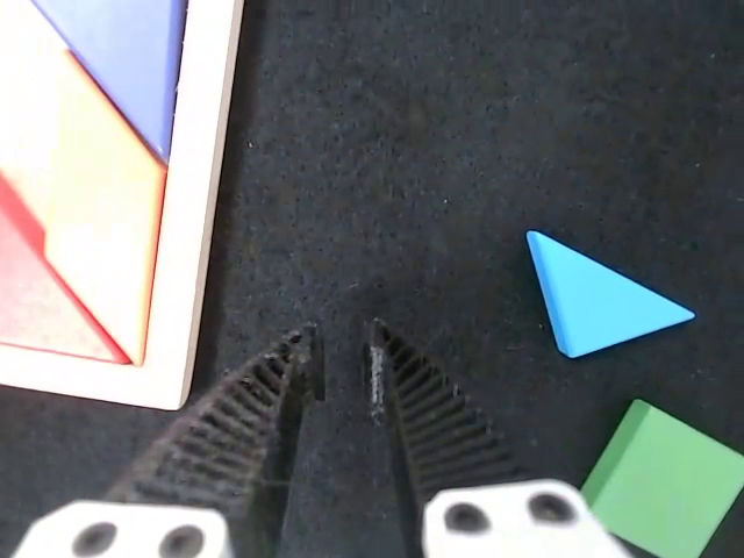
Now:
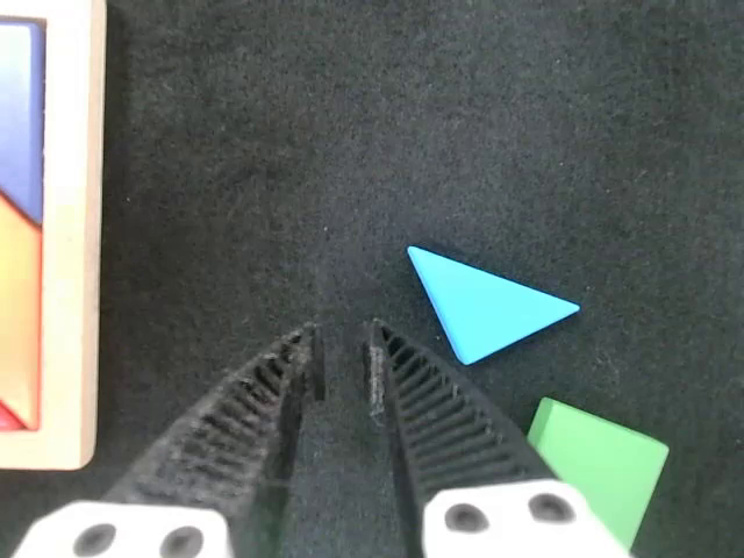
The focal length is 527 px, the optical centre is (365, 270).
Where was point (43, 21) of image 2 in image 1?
out of view
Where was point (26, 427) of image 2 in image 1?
[132, 362]
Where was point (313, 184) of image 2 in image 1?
[440, 153]
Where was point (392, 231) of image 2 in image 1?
[512, 212]
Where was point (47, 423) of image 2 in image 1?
[149, 362]
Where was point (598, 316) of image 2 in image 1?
[706, 326]
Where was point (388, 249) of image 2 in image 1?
[507, 230]
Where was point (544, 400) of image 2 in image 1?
[636, 402]
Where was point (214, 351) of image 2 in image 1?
[318, 311]
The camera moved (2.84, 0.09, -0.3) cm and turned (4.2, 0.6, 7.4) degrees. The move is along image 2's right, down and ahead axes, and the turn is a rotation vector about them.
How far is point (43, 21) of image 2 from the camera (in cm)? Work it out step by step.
Same point in image 1: out of view, so can't triangulate
Depth by eye ≈ 13.1 cm
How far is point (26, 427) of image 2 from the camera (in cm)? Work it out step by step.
Same point in image 1: (132, 362)
Lens distortion: small
Corrected for the turn = (132, 362) rotated by (-4.2, -0.6, -7.4) degrees = (138, 433)
Parallax in x = 138 - 26 = 112 px
Pixels from centre = 138 - 365 = -227 px
Depth = (focal length * move right - pixels from centre * move ahead) / parallax = (527 * 2.84 - (-227) * (-0.3)) / 112 = (1496.68 - 68.1) / 112 = 1428.58 / 112 = 12.8 cm
